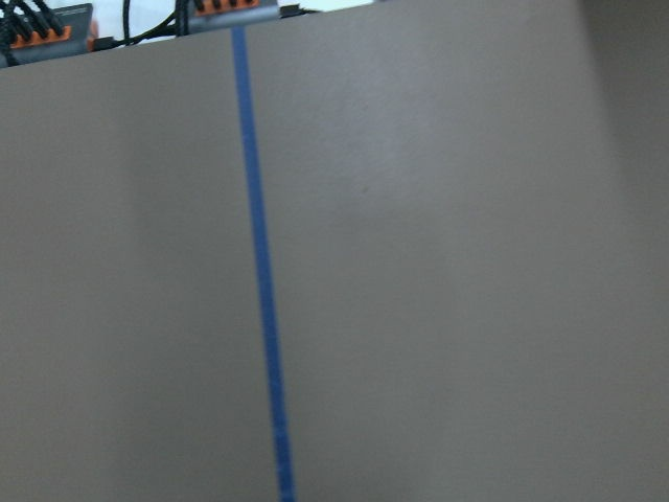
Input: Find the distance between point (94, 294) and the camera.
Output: 32.3 cm
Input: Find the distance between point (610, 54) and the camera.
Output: 33.2 cm
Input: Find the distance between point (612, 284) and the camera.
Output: 30.8 cm
